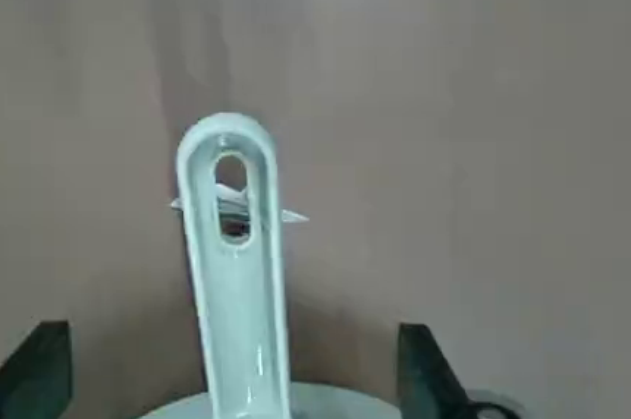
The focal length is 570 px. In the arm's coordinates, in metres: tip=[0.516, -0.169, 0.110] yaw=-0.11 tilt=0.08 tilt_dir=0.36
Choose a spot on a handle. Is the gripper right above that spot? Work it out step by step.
Handle: at (234, 271)
Spot straight below the gripper: (238, 275)
Offset right in the image ~ -0.002 m
Offset up in the image ~ 0.001 m
Image right, in the arm's axes = (cos(yaw), sin(yaw)) = (cos(-0.11), sin(-0.11)) = (0.994, -0.110)
Image up, in the arm's axes = (-sin(yaw), cos(yaw)) = (0.110, 0.994)
Move = offset right * image right + offset up * image up = -0.002 * (0.994, -0.110) + 0.001 * (0.110, 0.994) = (-0.002, 0.001) m
Goal = tip + move = (0.516, -0.169) + (-0.002, 0.001) = (0.514, -0.168) m
Distance to move = sqrt((-0.002)**2 + 0.001**2) = 0.002 m
Lined up (within 0.02 m)? 0.002 < 0.02, so yes
